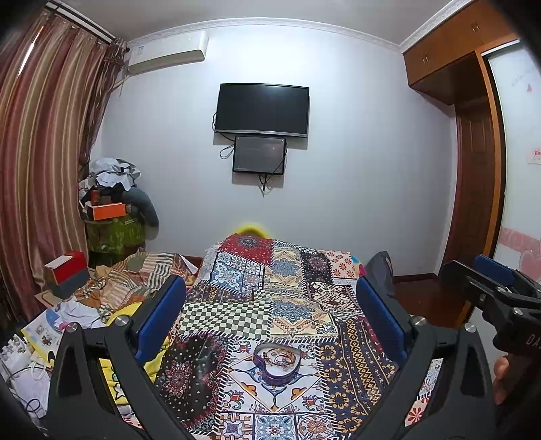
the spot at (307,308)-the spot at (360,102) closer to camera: the spot at (307,308)
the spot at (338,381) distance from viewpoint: 0.3 metres
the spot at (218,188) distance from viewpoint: 1.7 metres
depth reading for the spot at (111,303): 0.6 metres
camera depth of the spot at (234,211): 1.7 metres
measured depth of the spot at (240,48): 1.4 metres
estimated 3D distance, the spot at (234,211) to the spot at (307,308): 1.3 metres
